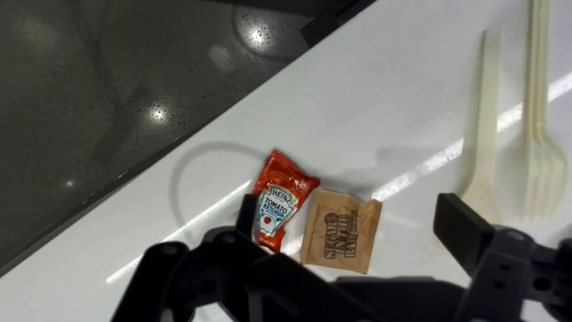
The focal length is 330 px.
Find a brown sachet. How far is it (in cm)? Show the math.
Position in the image: (341, 233)
Edge pixels: (333, 268), (348, 194)
Size in pixels = √((348 − 333)² + (268 − 194)²) = 76 px
Physical size ≈ 5.7 cm
Distance from the camera = focal length × physical size ÷ size in pixels = 330 × 5.7 ÷ 76 = 24.8 cm
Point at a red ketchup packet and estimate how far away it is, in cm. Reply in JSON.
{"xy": [281, 201], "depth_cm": 23.4}
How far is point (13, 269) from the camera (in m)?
0.280
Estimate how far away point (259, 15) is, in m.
1.046
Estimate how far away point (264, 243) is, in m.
0.237
